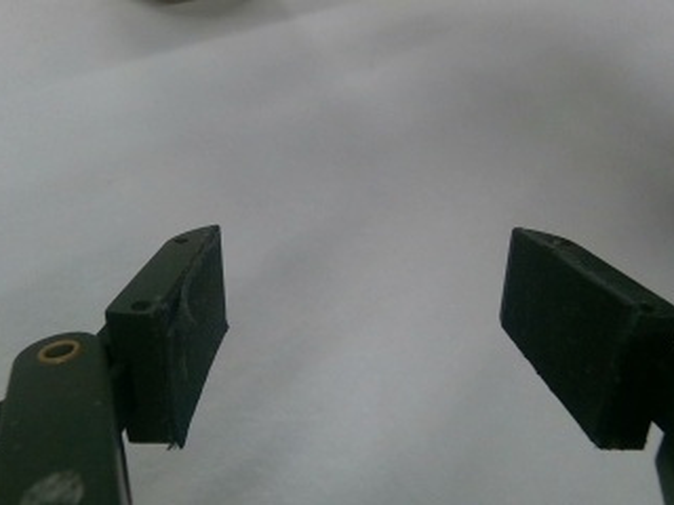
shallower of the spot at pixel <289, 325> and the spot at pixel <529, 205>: the spot at pixel <289, 325>
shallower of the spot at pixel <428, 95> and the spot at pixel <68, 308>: the spot at pixel <68, 308>
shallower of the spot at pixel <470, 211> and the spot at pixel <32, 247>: the spot at pixel <32, 247>
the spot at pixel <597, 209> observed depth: 9.7 inches
